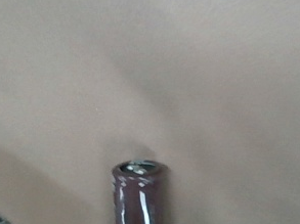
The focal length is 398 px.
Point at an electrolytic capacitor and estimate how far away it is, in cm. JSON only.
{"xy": [137, 217], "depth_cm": 22.9}
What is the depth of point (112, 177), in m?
0.254
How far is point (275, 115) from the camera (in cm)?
22.7
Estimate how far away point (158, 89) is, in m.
0.239
